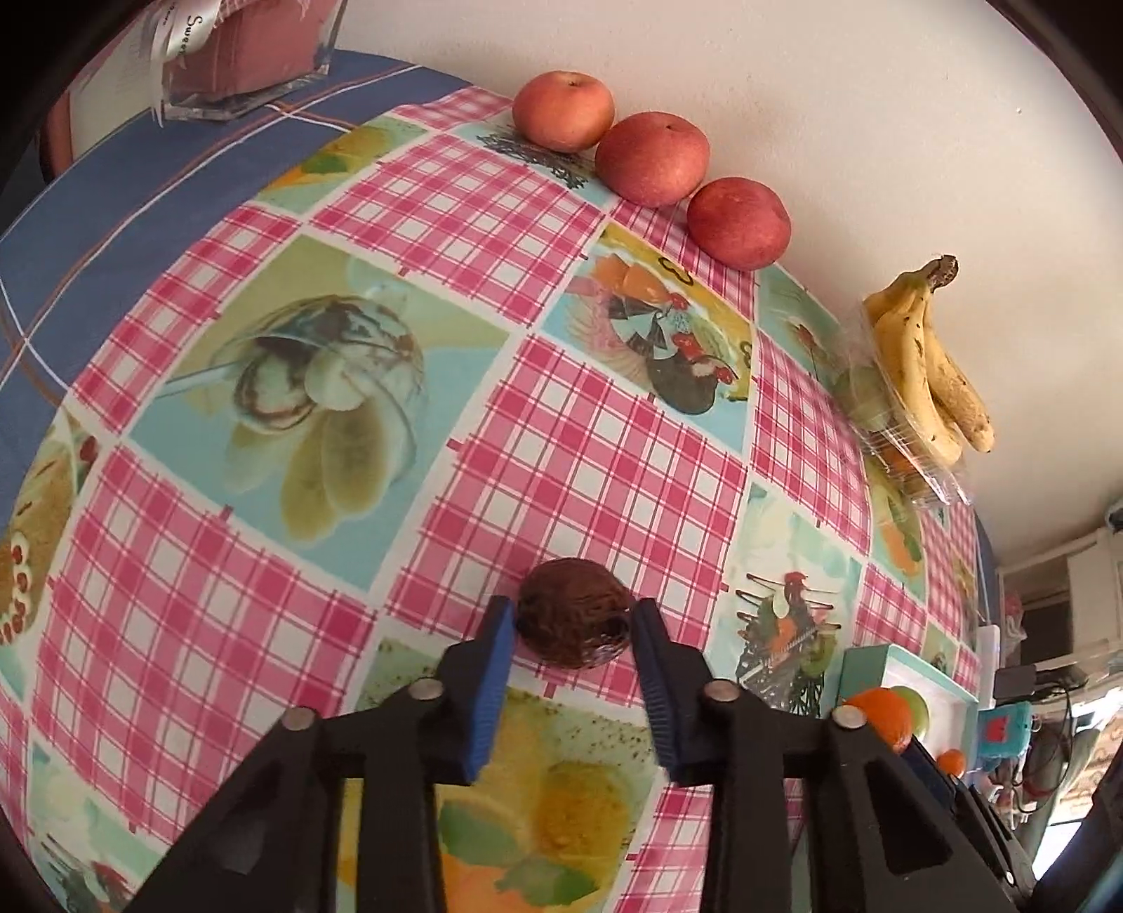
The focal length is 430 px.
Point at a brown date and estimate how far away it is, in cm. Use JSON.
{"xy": [574, 622], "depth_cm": 12.0}
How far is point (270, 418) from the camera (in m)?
0.121
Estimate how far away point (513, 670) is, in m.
0.133
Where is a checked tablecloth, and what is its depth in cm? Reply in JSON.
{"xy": [450, 211], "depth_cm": 17.4}
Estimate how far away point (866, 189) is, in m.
0.230
